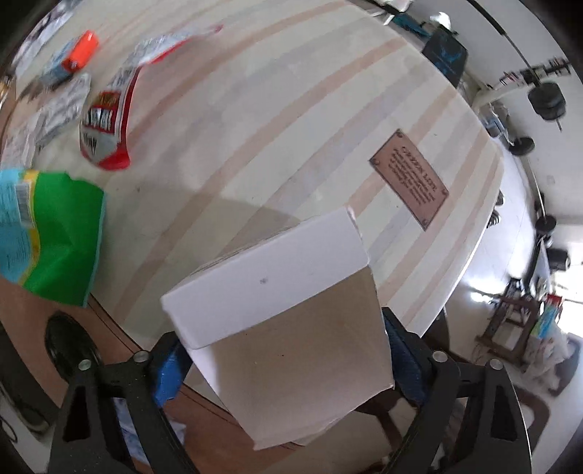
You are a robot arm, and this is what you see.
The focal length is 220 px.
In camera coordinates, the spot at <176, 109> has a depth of 134 millimetres.
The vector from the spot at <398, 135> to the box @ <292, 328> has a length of 175 millimetres.
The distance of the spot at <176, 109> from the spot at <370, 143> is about 154 millimetres.
